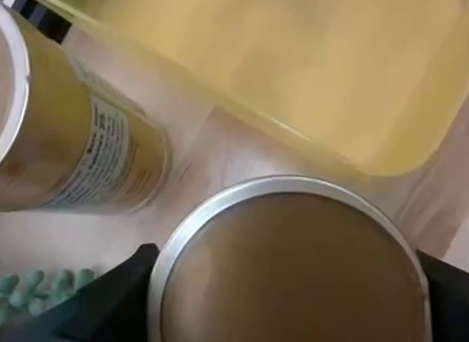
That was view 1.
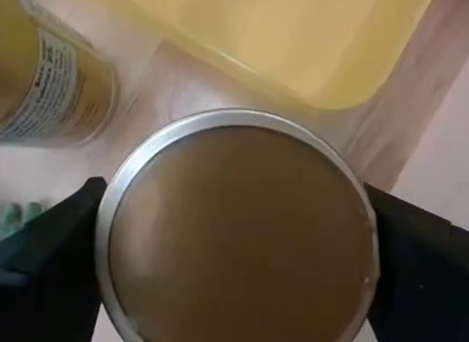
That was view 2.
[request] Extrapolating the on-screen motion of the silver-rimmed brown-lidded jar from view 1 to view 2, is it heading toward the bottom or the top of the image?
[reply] The top
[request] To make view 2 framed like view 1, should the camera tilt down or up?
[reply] Up
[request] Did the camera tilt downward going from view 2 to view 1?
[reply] No
